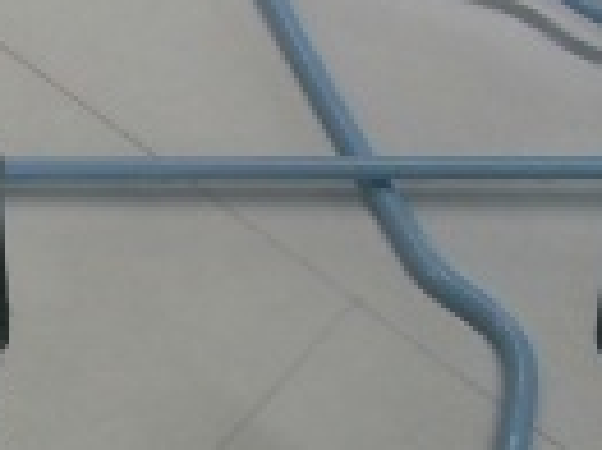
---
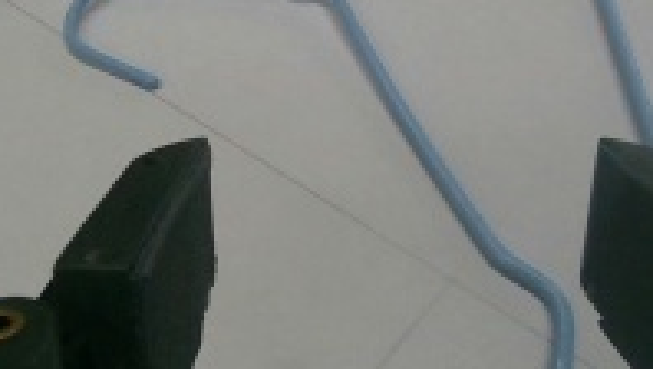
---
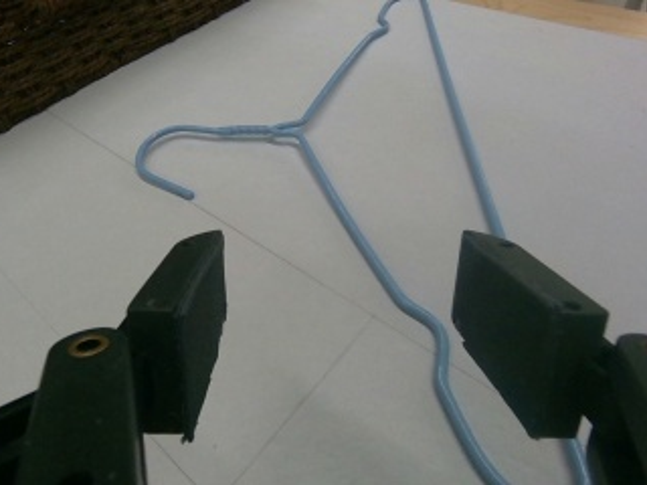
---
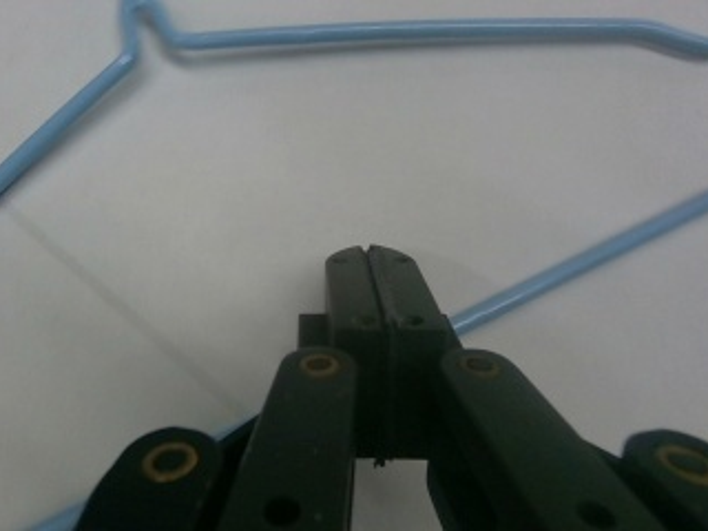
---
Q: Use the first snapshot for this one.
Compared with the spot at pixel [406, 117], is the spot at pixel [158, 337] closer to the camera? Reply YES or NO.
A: YES.
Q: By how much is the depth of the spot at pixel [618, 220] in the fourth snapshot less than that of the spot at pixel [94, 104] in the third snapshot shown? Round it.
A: 7 in.
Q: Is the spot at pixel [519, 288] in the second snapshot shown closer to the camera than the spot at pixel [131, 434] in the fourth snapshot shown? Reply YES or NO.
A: NO.
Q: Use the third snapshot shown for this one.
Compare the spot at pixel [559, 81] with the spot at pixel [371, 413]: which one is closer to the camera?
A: The spot at pixel [371, 413].
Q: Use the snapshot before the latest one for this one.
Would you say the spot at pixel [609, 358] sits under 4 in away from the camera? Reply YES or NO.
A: YES.
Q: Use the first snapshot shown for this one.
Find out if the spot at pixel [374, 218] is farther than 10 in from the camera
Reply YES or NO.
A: NO.
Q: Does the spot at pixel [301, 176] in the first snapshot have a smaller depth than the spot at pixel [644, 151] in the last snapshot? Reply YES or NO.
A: NO.
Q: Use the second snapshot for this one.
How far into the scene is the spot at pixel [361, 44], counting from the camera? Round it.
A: Around 10 in.
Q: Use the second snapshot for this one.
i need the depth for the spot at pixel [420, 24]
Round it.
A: Around 10 in.
